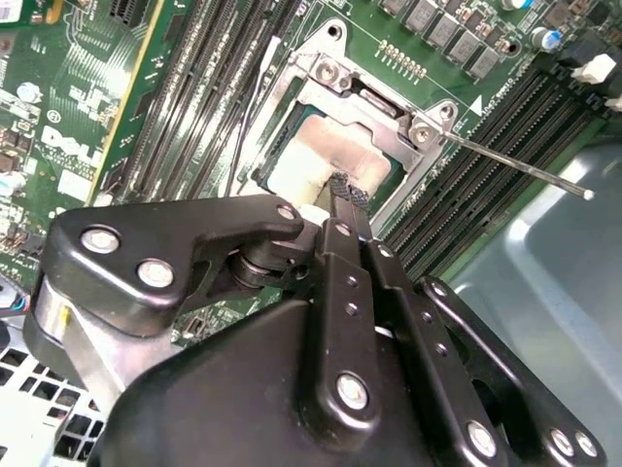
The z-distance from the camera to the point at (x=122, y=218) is 8 centimetres.
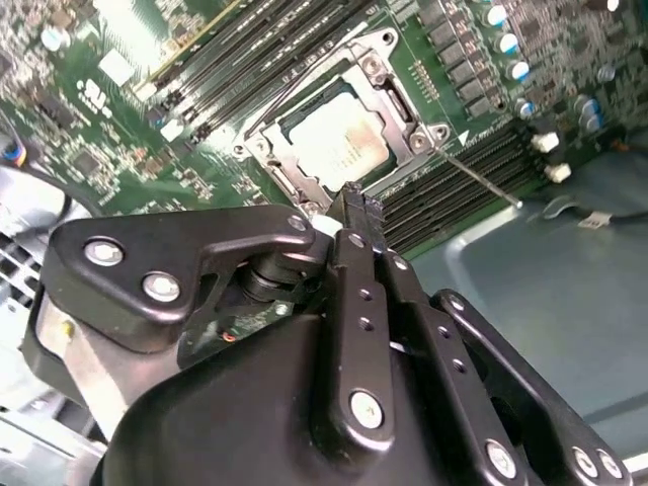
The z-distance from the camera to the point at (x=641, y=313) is 15 centimetres.
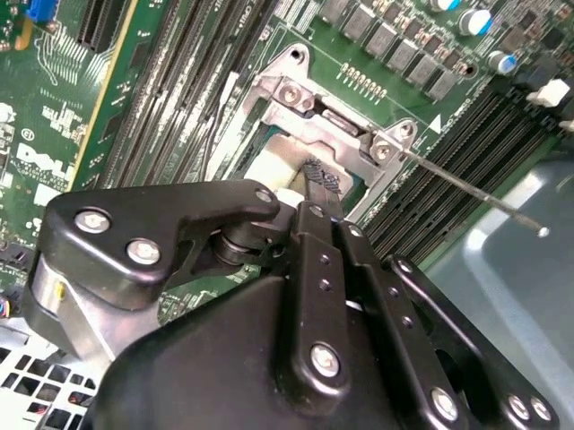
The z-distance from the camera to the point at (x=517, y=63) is 14 centimetres.
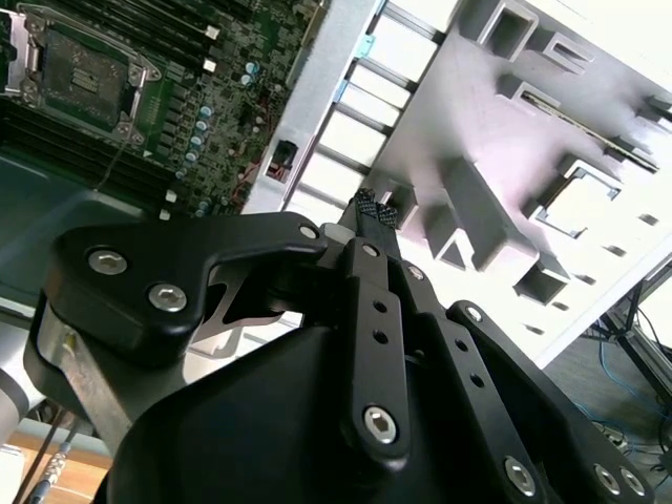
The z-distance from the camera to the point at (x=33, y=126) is 33 centimetres.
